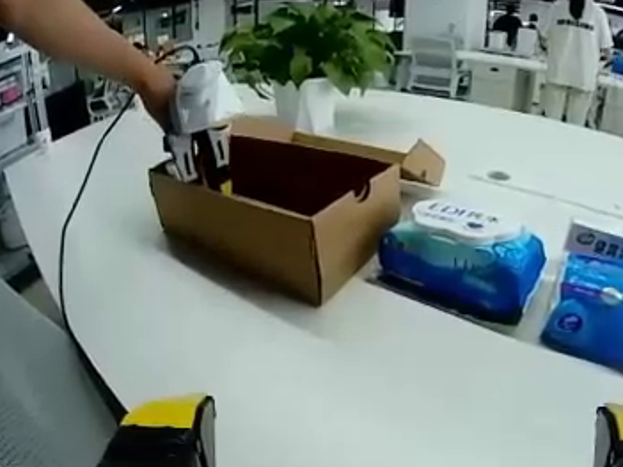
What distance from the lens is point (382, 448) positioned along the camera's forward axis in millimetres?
218

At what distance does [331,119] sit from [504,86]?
8.958 ft

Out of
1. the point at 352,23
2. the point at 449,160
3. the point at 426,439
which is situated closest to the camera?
the point at 426,439

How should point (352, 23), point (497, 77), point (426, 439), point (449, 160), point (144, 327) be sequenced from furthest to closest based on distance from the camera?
point (497, 77) → point (352, 23) → point (449, 160) → point (144, 327) → point (426, 439)

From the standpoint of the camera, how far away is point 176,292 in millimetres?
389

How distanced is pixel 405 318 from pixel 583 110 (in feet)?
9.184

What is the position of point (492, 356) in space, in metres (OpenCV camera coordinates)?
(0.143, 0.102, 0.267)

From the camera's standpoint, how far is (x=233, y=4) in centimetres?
545.7

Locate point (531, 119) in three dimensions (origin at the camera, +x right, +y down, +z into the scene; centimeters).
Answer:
(61.7, -33.6, 90.6)

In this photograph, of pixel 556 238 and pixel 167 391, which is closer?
pixel 167 391

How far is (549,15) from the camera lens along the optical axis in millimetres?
1991

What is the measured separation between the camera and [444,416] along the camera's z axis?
0.230m

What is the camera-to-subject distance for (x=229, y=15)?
5742 millimetres

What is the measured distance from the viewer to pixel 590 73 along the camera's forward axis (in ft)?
6.334

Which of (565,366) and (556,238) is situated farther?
(556,238)

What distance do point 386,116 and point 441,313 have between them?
0.743m

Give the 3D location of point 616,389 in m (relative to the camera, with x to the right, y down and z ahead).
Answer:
(0.233, 0.130, 0.205)

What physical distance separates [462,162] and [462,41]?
511.9 cm

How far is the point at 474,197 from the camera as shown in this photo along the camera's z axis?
0.507m

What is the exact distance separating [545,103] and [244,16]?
5.144 meters

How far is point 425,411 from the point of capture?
0.779ft

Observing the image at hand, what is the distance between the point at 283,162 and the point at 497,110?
82.0cm

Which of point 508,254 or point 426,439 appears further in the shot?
point 508,254
